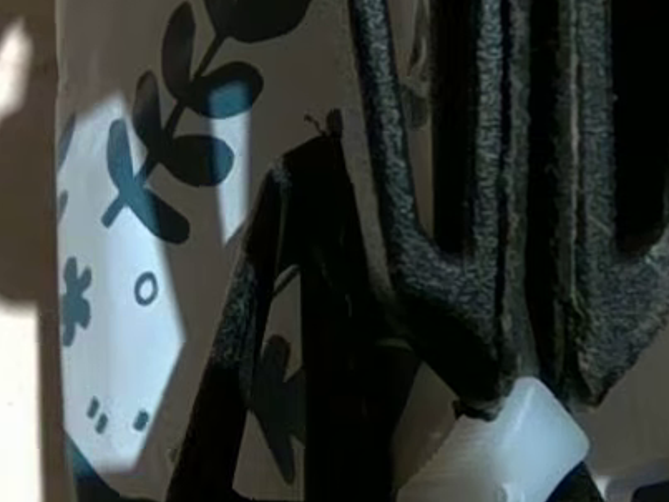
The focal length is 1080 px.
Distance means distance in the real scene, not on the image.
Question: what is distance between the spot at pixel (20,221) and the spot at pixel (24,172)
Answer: ~1.3 cm

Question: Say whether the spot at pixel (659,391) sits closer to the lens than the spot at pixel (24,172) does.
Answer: no

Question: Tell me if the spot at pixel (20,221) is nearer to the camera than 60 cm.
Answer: yes

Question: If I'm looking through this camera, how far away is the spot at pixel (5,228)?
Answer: ~26.8 cm

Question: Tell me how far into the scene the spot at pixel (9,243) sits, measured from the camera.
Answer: ~26.7 cm

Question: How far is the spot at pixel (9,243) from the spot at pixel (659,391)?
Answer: ~18.6 cm

